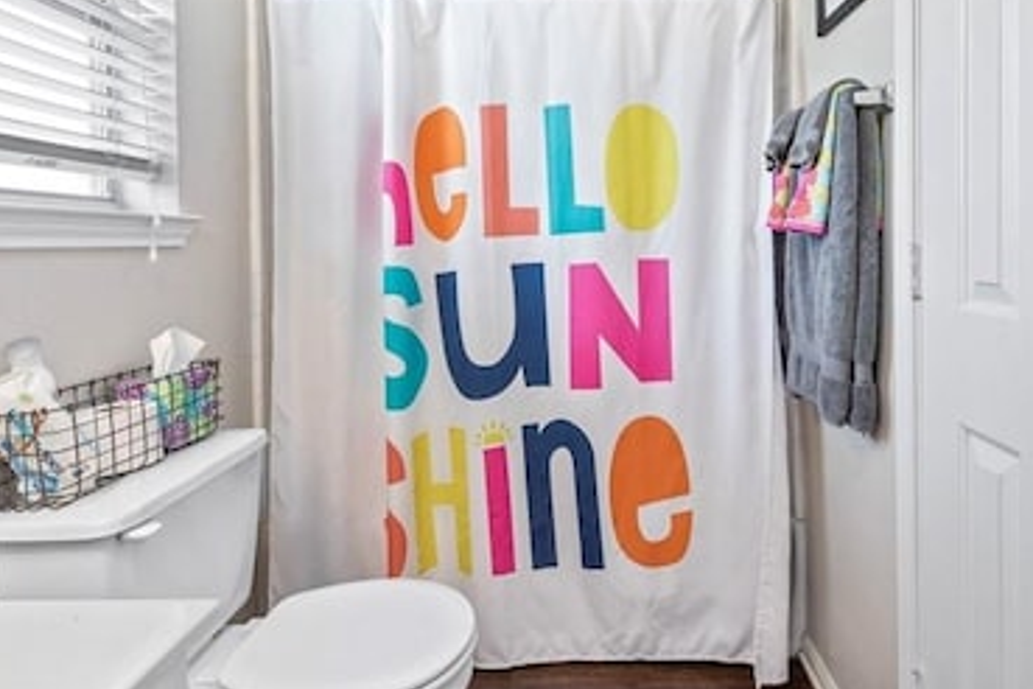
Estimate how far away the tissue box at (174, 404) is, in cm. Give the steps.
Edges: (113, 391), (221, 391)
Real size ≈ 18.8 cm
Apparent size = 221 − 113 = 108 px
Focal length ≈ 700 px
Distance = focal length × real size ÷ apparent size = 700 × 18.8 ÷ 108 = 121.9 cm
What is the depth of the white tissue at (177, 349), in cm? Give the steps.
Edges: (148, 345), (206, 345)
Real size ≈ 10.7 cm
Apparent size = 206 − 148 = 58 px
Distance = focal length × real size ÷ apparent size = 700 × 10.7 ÷ 58 = 129.1 cm
